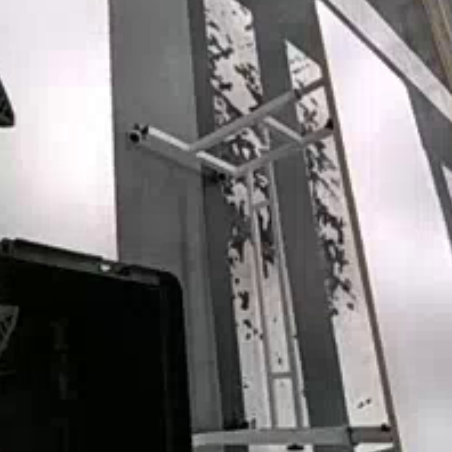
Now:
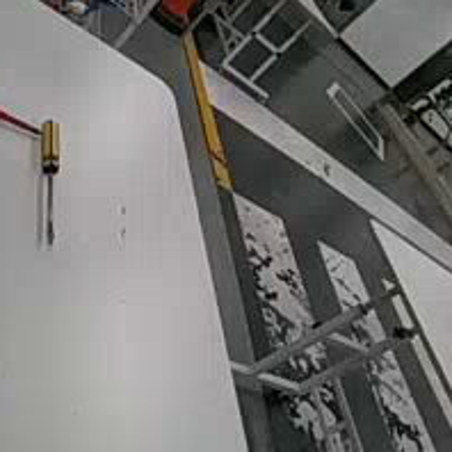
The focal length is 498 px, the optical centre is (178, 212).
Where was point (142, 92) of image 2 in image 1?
out of view
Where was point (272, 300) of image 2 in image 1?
[226, 90]
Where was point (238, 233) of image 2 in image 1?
[200, 19]
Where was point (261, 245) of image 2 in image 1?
[223, 35]
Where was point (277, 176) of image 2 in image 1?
out of view
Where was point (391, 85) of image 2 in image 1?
out of view
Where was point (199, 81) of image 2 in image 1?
out of view
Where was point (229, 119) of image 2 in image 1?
out of view
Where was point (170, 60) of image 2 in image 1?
out of view
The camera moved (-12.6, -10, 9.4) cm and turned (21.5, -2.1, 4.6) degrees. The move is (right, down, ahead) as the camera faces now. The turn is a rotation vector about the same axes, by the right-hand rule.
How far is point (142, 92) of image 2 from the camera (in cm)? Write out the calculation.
Same point in image 1: out of view, so can't triangulate
Estimated depth ≈ 84.5 cm
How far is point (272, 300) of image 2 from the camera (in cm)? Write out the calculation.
Same point in image 1: (226, 90)
Lens distortion: small
With the camera's turn undone = (226, 90) rotated by (-21.5, 2.1, -4.6) degrees = (241, 275)
Shift in x = 241 − 272 = -31 px
Pixels from centre = 241 − 178 = 63 px
Depth = (focal length × move right − pixels from centre × move ahead) / shift = (498 × (-12.6) − 63 × 9.4) / (-31) = (-6274.8 − 592.2) / (-31) = -6867 / (-31) = 221.5 cm
